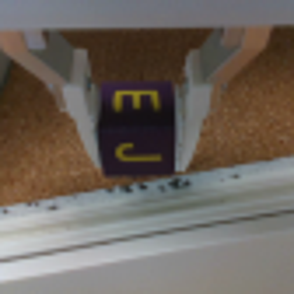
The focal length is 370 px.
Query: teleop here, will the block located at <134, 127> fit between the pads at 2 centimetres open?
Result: No.
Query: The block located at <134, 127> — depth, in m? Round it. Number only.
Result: 0.17
